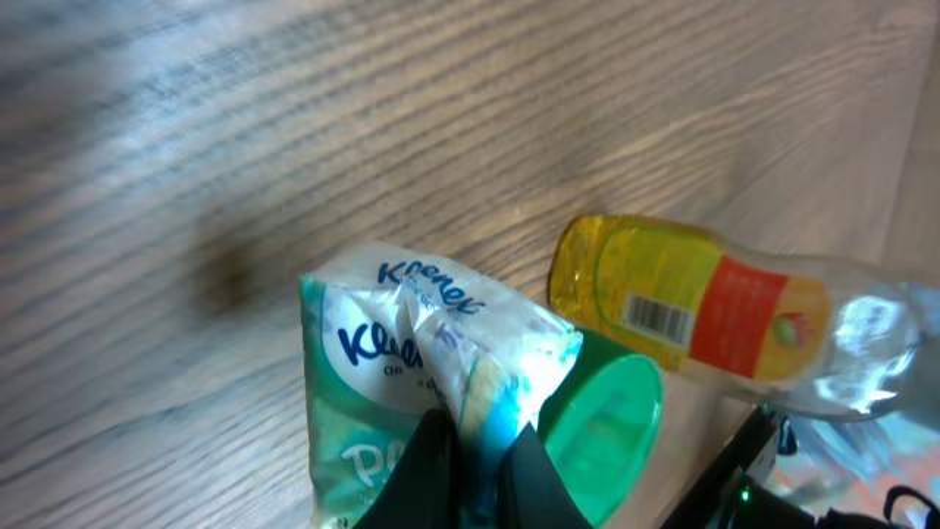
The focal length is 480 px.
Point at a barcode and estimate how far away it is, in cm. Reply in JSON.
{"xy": [661, 321], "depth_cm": 20.0}
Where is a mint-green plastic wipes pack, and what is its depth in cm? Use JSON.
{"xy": [429, 338], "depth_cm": 8.6}
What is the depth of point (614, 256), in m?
0.220
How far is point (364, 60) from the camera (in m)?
0.156
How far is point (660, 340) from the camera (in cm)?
20.2
